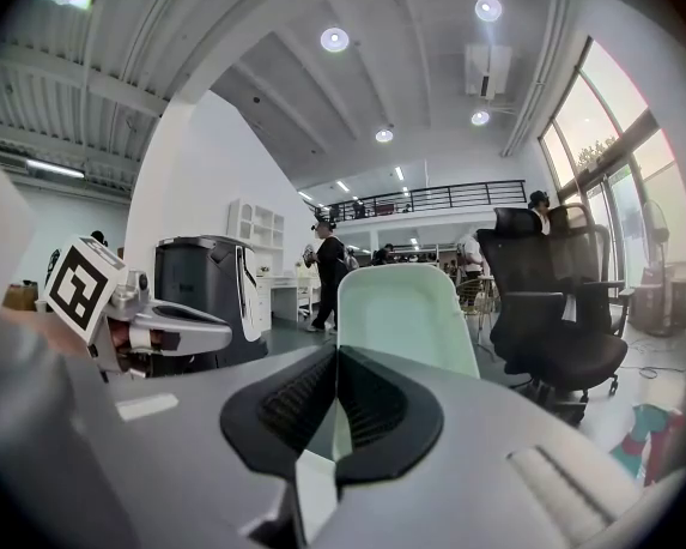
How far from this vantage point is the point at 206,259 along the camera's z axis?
3.198ft

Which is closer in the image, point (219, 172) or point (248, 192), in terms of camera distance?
point (219, 172)

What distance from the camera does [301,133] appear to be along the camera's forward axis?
16.627 ft

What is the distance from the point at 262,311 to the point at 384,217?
15.149 feet

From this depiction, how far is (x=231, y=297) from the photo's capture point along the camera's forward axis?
1.156 metres

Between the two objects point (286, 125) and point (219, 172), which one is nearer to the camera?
point (219, 172)

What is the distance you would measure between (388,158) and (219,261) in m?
6.405

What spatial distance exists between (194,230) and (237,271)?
138.3 centimetres

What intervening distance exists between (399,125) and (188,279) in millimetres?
6771

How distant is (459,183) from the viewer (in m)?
4.828

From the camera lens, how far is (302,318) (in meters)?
3.119

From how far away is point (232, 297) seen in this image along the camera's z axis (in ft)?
3.827

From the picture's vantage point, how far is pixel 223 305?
3.538 ft

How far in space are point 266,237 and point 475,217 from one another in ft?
17.742

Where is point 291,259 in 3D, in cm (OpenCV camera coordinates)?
(-103.1, -29.3, 350.8)

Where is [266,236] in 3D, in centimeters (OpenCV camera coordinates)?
(-128.3, -61.9, 281.7)

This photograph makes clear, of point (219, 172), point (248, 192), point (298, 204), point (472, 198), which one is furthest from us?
point (472, 198)

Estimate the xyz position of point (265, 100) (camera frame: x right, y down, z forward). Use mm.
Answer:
(-2310, -5102, 3659)

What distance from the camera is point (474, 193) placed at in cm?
453.4

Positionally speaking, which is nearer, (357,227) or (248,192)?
(248,192)

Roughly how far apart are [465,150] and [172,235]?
749.7 cm

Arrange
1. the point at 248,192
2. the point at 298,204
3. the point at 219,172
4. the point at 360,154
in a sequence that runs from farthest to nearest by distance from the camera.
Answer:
the point at 360,154 > the point at 298,204 > the point at 248,192 > the point at 219,172

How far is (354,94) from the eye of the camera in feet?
12.347
